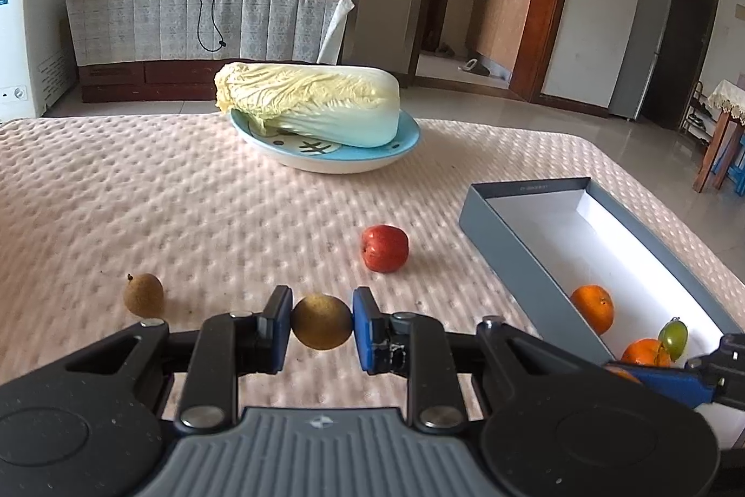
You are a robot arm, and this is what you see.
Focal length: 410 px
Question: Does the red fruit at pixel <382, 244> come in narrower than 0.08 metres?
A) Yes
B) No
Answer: A

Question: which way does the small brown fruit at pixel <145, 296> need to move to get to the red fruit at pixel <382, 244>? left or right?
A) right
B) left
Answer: A

